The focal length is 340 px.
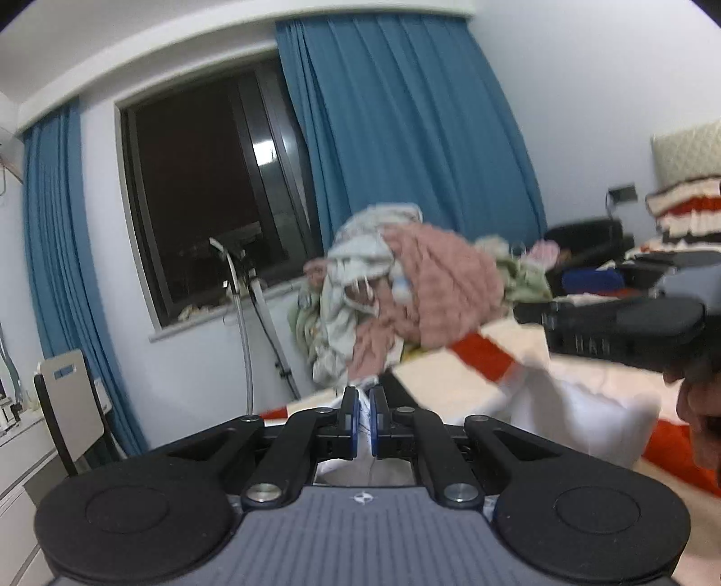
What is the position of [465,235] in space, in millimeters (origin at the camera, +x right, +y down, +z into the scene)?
(562, -431, 1773)

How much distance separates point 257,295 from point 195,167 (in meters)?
0.970

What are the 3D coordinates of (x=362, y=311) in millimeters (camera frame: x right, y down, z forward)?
(-7, -4, 1236)

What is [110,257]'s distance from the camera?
1431mm

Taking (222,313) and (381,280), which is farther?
(222,313)

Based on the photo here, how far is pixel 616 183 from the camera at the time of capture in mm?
1306

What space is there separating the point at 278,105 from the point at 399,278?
1.339 metres

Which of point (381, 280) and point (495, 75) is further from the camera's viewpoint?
point (495, 75)

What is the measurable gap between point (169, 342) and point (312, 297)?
851mm

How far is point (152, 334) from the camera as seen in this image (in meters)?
1.514

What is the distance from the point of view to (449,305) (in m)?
1.099

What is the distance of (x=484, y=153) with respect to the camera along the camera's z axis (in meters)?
1.787

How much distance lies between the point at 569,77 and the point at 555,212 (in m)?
0.898

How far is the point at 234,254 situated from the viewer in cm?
130.9

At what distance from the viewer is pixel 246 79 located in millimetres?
1600

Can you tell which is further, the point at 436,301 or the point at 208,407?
the point at 208,407

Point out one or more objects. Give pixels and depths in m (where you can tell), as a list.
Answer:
- chair [68, 415]
- dark window [202, 203]
- white garment [581, 405]
- stand [244, 338]: 1.364 m

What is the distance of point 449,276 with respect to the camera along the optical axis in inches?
45.87
